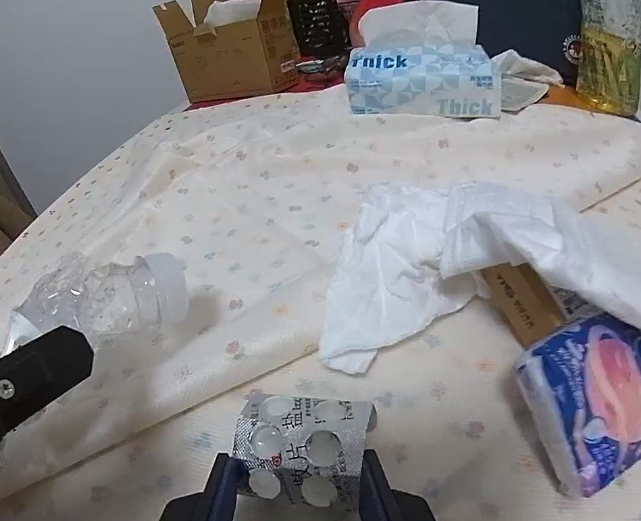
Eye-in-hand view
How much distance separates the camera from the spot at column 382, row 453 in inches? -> 5.2 inches
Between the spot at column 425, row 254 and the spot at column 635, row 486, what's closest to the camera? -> the spot at column 635, row 486
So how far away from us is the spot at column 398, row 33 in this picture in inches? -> 13.3 inches
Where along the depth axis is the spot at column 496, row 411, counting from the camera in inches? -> 5.5 inches
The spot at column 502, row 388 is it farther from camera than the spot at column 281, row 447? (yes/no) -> yes
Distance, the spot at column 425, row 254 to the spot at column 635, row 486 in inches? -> 5.0 inches
